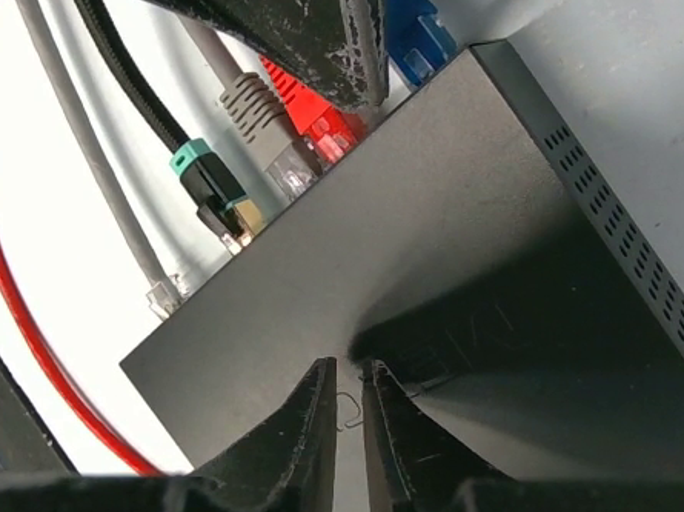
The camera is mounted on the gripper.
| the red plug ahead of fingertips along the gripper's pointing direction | 1.5in |
